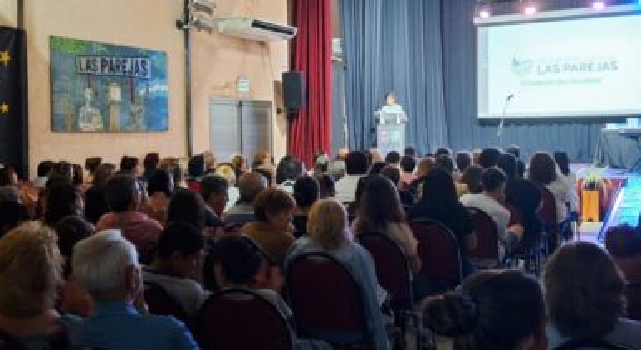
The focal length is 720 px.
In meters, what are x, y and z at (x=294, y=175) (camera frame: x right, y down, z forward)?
(-0.24, 0.00, 6.63)

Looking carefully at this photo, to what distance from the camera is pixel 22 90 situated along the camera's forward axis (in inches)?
309

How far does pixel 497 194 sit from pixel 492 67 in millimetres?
9518

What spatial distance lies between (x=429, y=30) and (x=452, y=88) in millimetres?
1297

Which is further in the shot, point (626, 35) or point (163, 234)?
point (626, 35)

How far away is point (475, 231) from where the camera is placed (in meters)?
4.83

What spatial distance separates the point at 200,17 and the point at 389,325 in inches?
305

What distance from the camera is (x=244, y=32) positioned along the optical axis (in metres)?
11.2

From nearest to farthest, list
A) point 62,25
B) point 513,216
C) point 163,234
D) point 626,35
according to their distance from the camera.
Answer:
point 163,234 → point 513,216 → point 62,25 → point 626,35

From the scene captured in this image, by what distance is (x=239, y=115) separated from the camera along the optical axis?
1191 cm

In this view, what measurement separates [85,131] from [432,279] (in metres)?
5.72

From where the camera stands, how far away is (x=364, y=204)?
4006 mm

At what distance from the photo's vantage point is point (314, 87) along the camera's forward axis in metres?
13.5

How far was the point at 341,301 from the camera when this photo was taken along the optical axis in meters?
3.27

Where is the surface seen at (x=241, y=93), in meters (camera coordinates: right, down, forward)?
(-1.32, -1.36, 11.84)

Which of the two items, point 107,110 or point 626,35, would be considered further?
point 626,35

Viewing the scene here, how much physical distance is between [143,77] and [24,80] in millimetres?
1985

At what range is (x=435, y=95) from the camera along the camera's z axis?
1502 cm

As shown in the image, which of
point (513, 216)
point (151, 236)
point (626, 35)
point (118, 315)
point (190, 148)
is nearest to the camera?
point (118, 315)

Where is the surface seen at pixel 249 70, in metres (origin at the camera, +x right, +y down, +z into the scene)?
(-1.20, -1.78, 12.07)

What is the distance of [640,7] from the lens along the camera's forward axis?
42.1 feet

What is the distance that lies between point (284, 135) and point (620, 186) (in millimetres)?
5727

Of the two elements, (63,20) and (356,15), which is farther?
(356,15)
